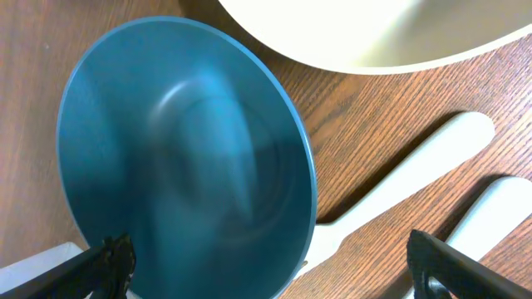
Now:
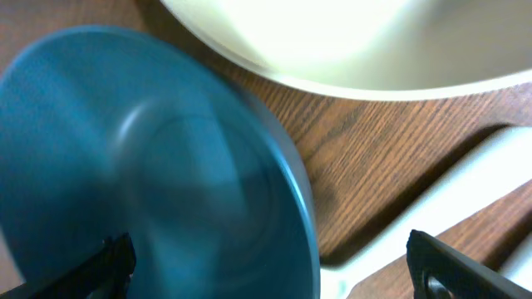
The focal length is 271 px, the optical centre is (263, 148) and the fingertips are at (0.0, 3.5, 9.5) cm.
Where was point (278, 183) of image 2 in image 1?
[286, 154]
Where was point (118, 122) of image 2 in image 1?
[157, 100]
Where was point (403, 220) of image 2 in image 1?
[382, 185]
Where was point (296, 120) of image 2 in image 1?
[303, 103]
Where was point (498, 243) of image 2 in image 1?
[456, 206]
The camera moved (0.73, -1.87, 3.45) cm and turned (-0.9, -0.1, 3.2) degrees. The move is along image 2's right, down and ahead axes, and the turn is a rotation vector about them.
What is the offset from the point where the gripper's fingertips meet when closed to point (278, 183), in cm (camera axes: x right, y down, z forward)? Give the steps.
Same point in image 1: (286, 154)
Lens distortion: small
With the camera's turn undone = (286, 154) rotated by (0.9, 0.1, -3.2) degrees = (287, 148)
Shift in y = 148 - 183 = -35 px
Pixels from centre = 148 - 148 = 0 px
Depth = (focal length * move down - pixels from centre * move ahead) / shift = (271 * (-1.87) - 0 * 3.45) / (-35) = (-506.77 - 0) / (-35) = -506.77 / (-35) = 14.5 cm
Right of the camera = (x - centre x) * depth / focal length = (278 - 263) * 14.5 / 271 = 0.8 cm
Down from the camera = (y - centre y) * depth / focal length = (183 - 148) * 14.5 / 271 = 1.9 cm
Offset = (right, down, depth) - fingertips = (0.8, 1.9, 14.5) - (0.0, 3.5, 9.5) = (0.8, -1.6, 5.0) cm
Between the fingers? no
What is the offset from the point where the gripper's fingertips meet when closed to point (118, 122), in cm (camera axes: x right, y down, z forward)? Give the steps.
Same point in image 1: (157, 100)
Lens distortion: small
With the camera's turn undone = (157, 100) rotated by (0.9, 0.1, -3.2) degrees = (155, 102)
Shift in x = 155 - 118 = 37 px
Pixels from centre = 155 - 263 = -108 px
Depth = (focal length * move right - pixels from centre * move ahead) / shift = (271 * 0.73 - (-108) * 3.45) / 37 = (197.83 - (-372.6)) / 37 = 570.43 / 37 = 15.4 cm
Right of the camera = (x - centre x) * depth / focal length = (118 - 263) * 15.4 / 271 = -8.2 cm
Down from the camera = (y - centre y) * depth / focal length = (122 - 148) * 15.4 / 271 = -1.5 cm
Offset = (right, down, depth) - fingertips = (-8.2, -1.5, 15.4) - (0.0, 3.5, 9.5) = (-8.2, -5.0, 5.9) cm
Between the fingers? no
